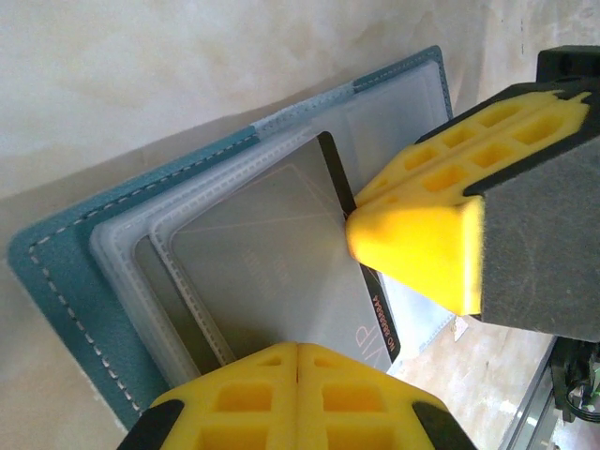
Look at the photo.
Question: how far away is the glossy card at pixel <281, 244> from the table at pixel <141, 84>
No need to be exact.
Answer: 49mm

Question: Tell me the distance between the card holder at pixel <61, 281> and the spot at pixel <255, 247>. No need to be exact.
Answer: Estimated: 40mm.

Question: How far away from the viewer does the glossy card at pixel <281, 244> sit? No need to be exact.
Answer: Somewhere near 95mm.

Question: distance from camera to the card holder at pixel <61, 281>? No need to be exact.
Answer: 67mm.

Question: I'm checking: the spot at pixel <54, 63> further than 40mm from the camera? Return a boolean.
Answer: True

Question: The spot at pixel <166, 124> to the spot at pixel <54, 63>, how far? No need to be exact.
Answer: The distance is about 23mm.

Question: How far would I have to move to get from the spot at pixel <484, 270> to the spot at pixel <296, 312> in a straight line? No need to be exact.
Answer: My estimate is 47mm.

